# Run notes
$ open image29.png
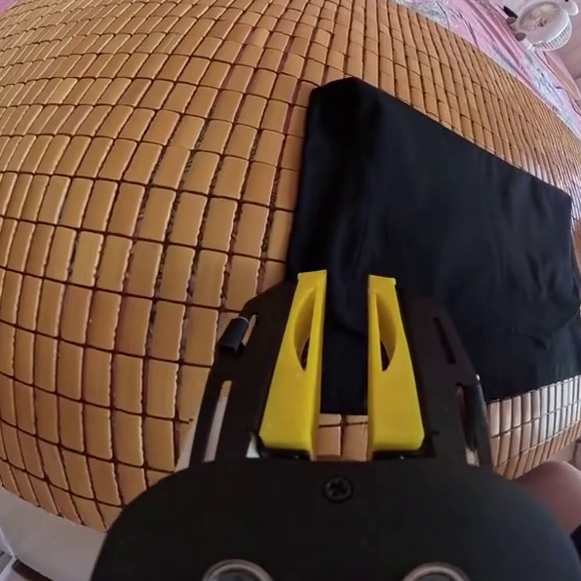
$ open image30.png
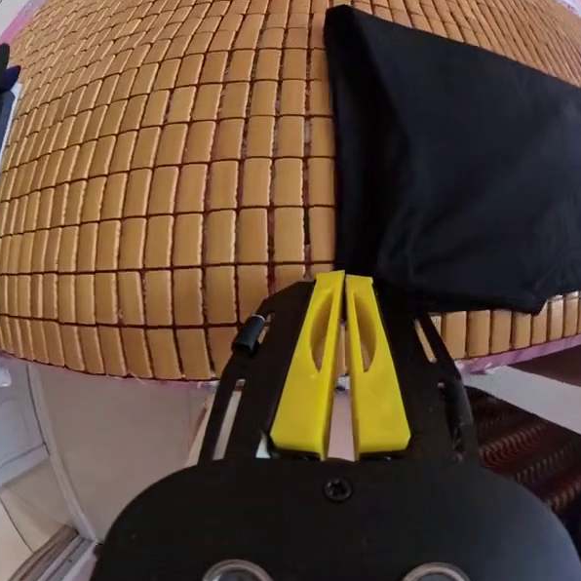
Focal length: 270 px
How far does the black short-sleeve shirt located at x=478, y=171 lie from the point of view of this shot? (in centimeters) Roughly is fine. 18
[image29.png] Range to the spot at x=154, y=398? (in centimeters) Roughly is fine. 17
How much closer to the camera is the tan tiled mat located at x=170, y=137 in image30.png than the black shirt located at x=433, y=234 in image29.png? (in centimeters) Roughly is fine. 4
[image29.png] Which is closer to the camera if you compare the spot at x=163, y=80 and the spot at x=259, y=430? spot at x=259, y=430
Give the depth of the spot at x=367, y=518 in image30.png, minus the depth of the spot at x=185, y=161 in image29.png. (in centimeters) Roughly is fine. -16
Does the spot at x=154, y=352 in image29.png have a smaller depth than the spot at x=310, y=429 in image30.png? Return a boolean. False
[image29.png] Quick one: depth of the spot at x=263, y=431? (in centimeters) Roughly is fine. 7
